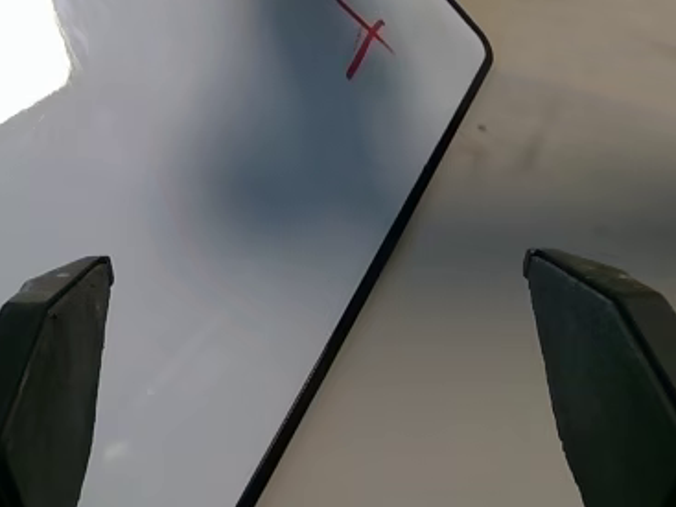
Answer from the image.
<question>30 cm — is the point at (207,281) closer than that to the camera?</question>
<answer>yes</answer>
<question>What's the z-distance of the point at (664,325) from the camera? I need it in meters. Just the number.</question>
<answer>0.098</answer>
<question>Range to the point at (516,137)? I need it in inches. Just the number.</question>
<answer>12.9</answer>
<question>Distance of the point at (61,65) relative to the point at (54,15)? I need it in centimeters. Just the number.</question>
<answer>1.8</answer>
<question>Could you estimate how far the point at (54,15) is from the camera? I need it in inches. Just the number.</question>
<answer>8.8</answer>
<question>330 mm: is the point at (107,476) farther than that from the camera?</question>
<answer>no</answer>
